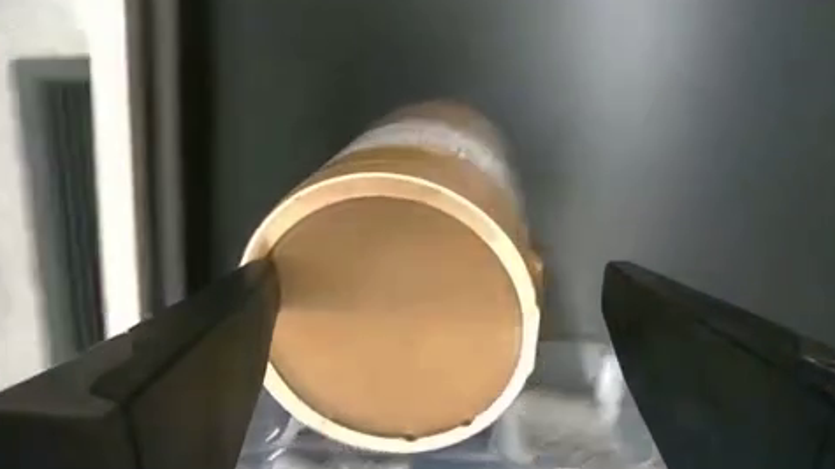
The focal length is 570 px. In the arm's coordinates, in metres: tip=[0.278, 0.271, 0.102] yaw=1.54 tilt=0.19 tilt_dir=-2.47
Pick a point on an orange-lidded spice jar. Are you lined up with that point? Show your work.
Orange-lidded spice jar: at (403, 301)
Where the gripper would land: (442, 283)
Offset right in the image: about -0.007 m
Offset up in the image: about 0.000 m
Image right, in the arm's axes = (cos(yaw), sin(yaw)) = (cos(1.54), sin(1.54)) = (0.031, 1.000)
Image up, in the arm's axes = (-sin(yaw), cos(yaw)) = (-1.000, 0.031)
Move = offset right * image right + offset up * image up = -0.007 * (0.031, 1.000) + 0.000 * (-1.000, 0.031) = (0.000, -0.007) m
Goal = tip + move = (0.278, 0.271) + (0.000, -0.007) = (0.278, 0.264) m
Distance to move = sqrt(0.000^2 + (-0.007)^2) = 0.007 m
Lined up (within 0.02 m)? 0.007 < 0.02, so yes
